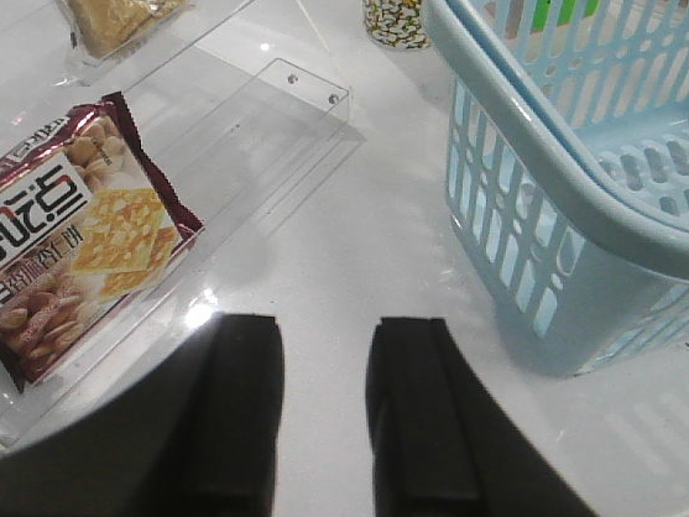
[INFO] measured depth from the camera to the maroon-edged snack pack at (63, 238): 13.5 in.
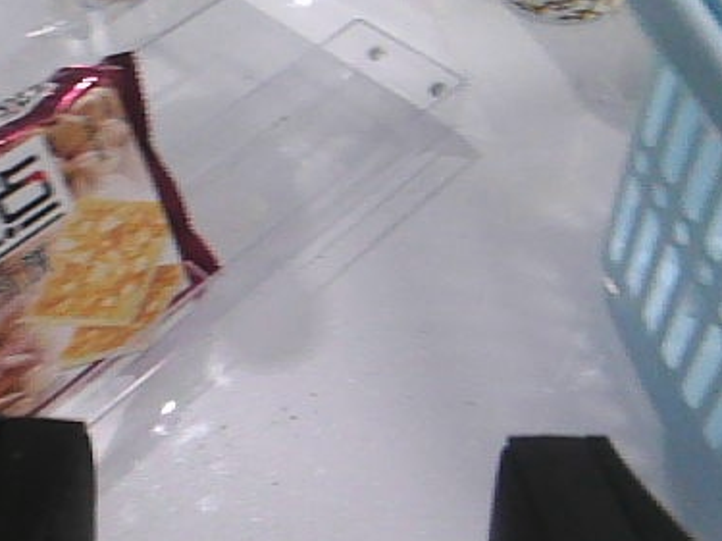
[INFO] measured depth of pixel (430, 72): 21.7 in.
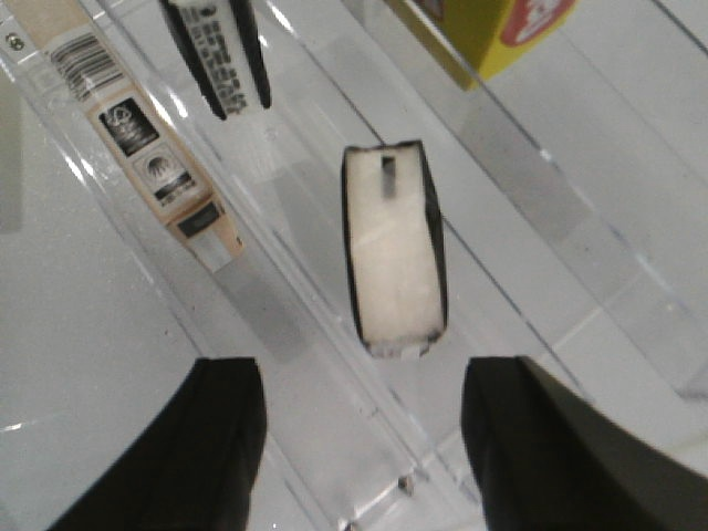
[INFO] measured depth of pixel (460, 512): 10.7 in.
